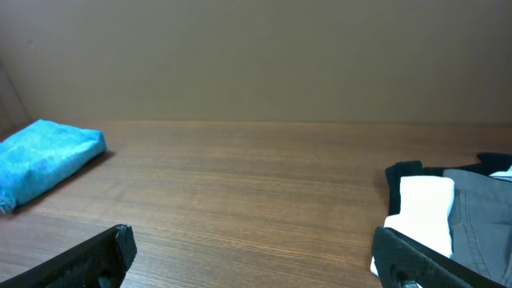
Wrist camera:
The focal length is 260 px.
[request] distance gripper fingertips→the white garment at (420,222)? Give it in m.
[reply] 0.279 meters
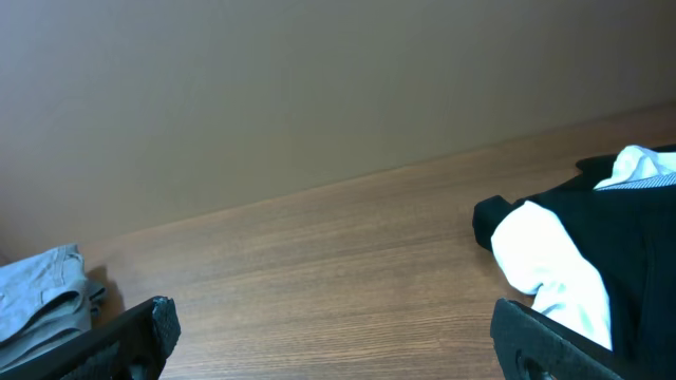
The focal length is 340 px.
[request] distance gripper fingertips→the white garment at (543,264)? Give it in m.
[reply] 0.264 meters
